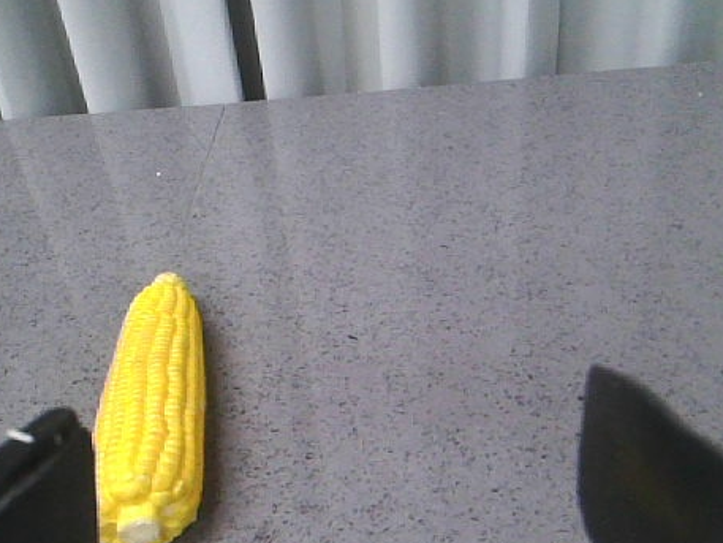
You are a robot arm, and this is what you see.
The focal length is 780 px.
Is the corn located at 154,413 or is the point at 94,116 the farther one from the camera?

The more distant is the point at 94,116.

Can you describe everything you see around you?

A bright yellow ear of corn, possibly a toy, lies on a grey speckled surface towards the left. Dark, blurry gripper fingers show at the lower left and right edges, and a pale, vertically ridged backdrop runs along the top. The rest of the surface is bare.

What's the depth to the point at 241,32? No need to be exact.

Approximately 72 centimetres.

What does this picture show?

It shows a yellow ear of corn on a speckled grey surface, seen between two dark gripper fingers.

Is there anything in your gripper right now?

No, it looks empty.

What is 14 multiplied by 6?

14 multiplied by 6 is 84.

